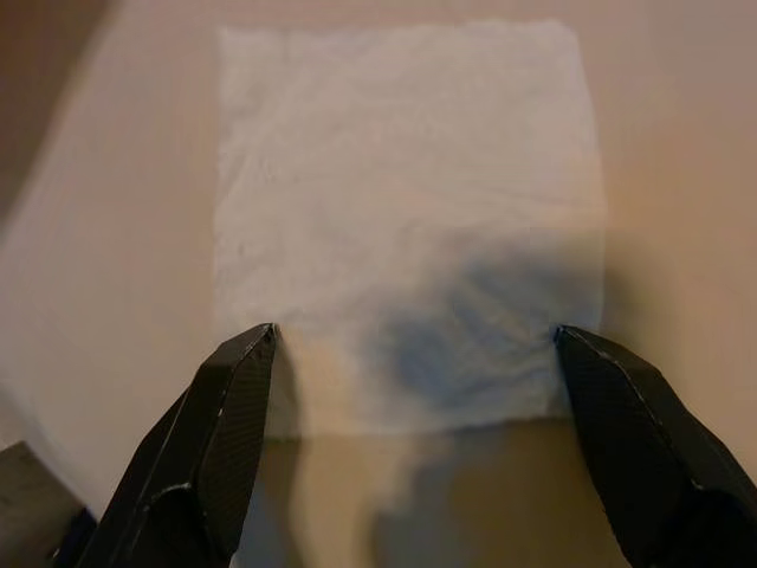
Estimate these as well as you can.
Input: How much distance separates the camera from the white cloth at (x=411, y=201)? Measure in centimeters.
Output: roughly 10.9 centimeters
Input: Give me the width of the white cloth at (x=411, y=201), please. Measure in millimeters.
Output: roughly 87 millimeters
